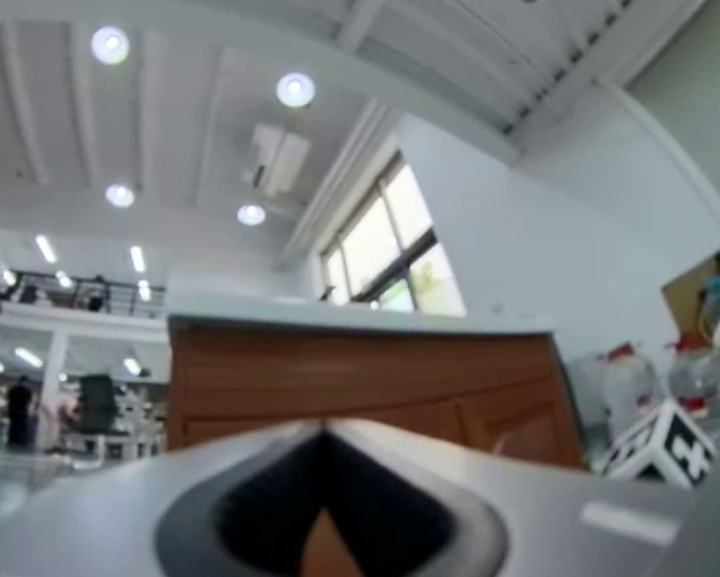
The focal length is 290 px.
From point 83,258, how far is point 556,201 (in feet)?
26.151

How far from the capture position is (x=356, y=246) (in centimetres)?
581.9

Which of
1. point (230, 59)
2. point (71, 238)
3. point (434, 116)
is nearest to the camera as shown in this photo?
point (434, 116)

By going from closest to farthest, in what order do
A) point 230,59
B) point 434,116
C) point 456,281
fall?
1. point 434,116
2. point 456,281
3. point 230,59

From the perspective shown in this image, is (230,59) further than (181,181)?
No

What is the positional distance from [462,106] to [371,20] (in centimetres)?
112.4

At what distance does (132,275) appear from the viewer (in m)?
5.184

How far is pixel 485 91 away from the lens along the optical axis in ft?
7.043

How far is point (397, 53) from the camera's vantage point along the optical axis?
5.785 feet

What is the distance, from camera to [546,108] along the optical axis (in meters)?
2.298

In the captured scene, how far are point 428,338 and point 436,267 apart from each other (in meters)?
3.782

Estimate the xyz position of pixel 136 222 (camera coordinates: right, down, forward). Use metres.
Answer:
(-5.083, -1.507, 5.483)

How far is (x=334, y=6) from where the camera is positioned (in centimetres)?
141.1

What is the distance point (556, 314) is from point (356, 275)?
12.616ft

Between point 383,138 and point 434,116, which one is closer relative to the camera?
point 434,116

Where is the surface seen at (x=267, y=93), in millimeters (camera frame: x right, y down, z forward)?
(-1542, -3465, 4416)

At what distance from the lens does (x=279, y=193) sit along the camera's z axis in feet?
19.917

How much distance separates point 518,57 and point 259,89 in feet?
13.817

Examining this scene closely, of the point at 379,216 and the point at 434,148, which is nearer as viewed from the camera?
the point at 434,148

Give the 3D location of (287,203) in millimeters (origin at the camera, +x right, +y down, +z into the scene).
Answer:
(-1629, -1957, 6389)

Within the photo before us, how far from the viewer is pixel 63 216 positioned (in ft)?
14.999

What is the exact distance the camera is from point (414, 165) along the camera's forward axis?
12.838 ft

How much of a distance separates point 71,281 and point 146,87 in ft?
13.873
